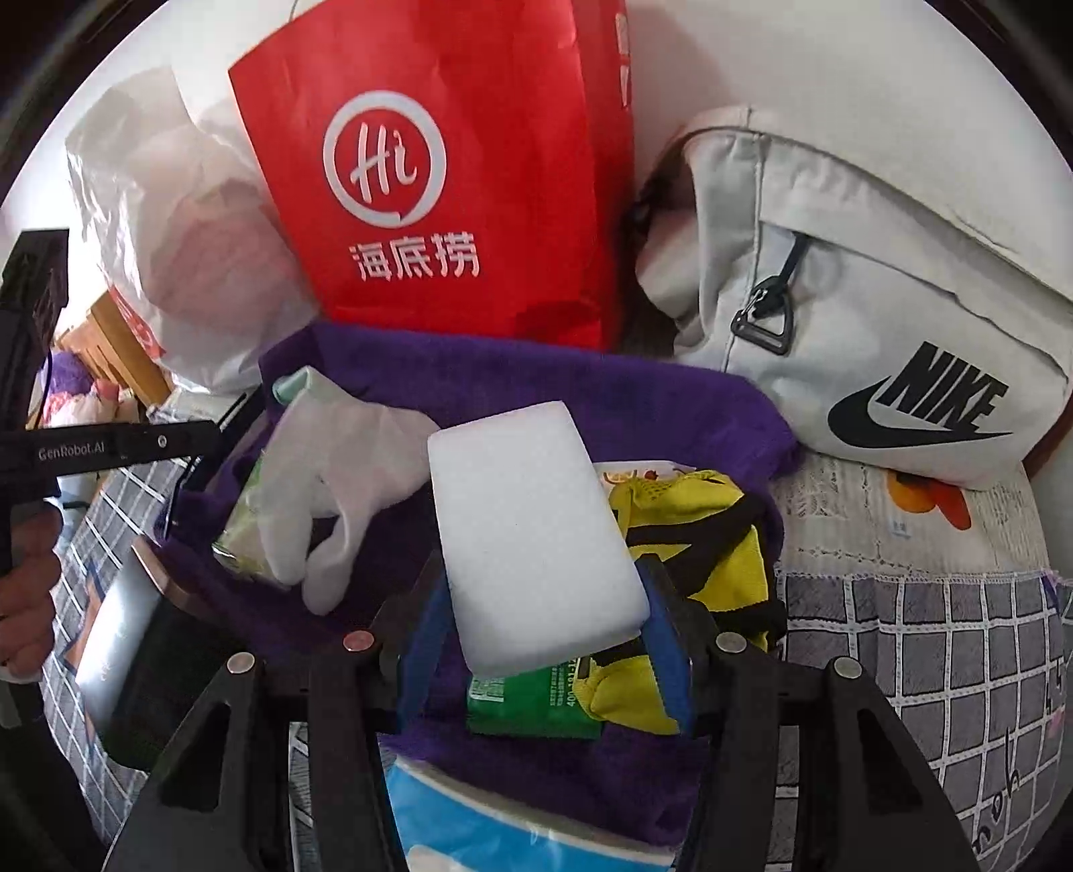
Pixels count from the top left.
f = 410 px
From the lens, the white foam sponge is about 11 centimetres away.
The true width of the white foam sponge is 5 centimetres.
